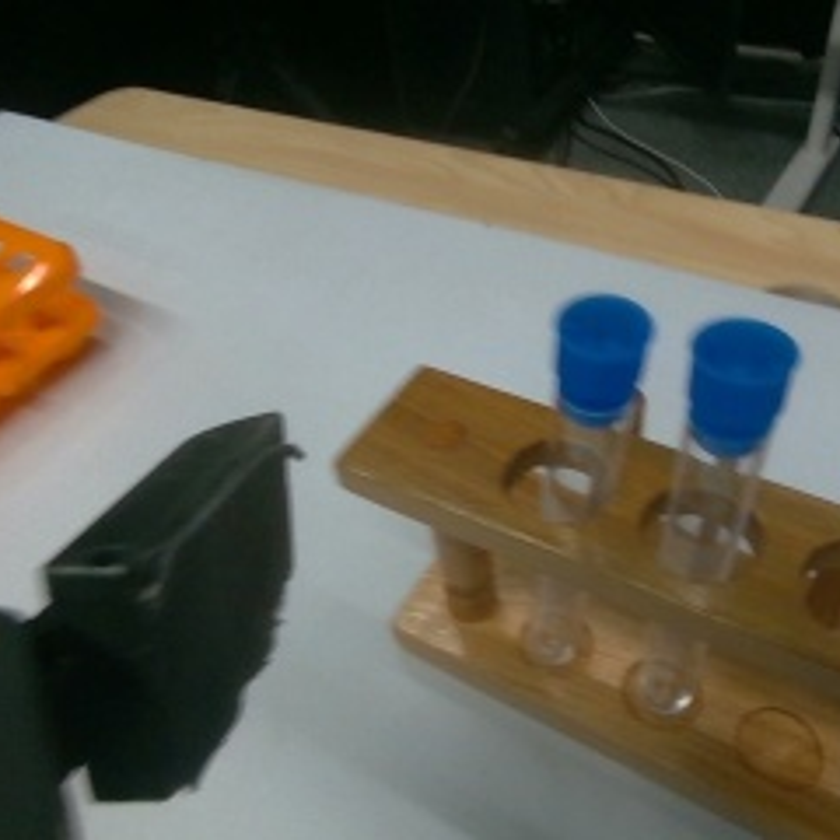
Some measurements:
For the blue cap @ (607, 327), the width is 1.4 centimetres.
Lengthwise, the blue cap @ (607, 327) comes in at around 2.2 centimetres.
